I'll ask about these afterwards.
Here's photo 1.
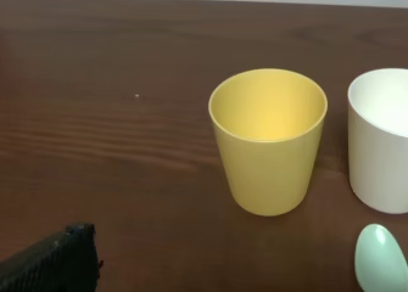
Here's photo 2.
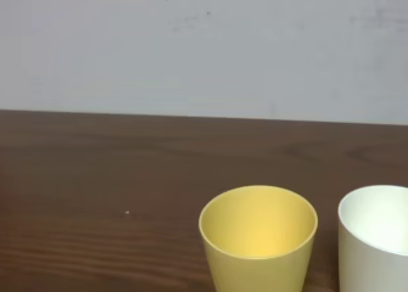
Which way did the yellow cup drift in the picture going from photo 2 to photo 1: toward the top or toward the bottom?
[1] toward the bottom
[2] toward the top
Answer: [2] toward the top
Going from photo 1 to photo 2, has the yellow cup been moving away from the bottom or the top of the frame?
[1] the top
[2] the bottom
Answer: [1] the top
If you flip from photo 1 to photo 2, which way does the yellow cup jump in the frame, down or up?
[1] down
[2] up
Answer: [1] down
